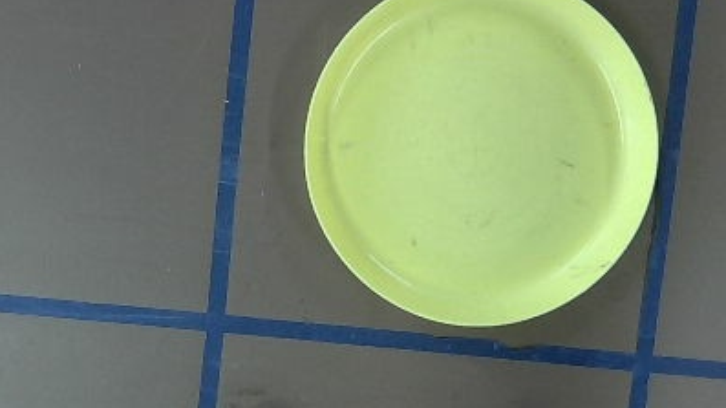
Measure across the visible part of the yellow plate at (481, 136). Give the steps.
True size ≈ 18.4 cm
Edge pixels: (306, 148), (655, 148)
Size in the image = 655 - 306 = 349 px
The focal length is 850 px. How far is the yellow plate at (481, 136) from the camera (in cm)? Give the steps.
Distance from the camera = focal length · true size / size in the image = 850 · 18.4 / 349 = 44.8 cm
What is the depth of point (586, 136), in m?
0.455
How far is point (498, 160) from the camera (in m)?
0.455
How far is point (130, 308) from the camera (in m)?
0.460
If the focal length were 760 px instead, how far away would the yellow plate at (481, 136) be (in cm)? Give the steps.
Distance from the camera = focal length · true size / size in the image = 760 · 18.4 / 349 = 40.1 cm
